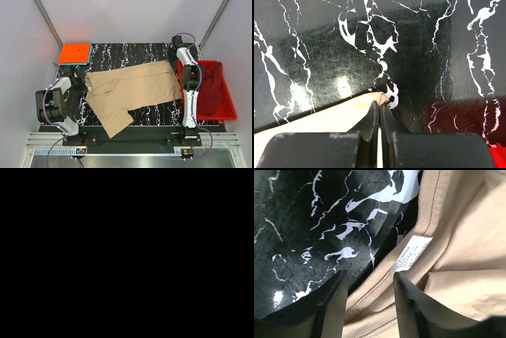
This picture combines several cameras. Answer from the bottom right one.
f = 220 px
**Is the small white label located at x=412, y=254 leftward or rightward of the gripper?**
right

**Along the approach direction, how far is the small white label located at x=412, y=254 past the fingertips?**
approximately 0.016 metres

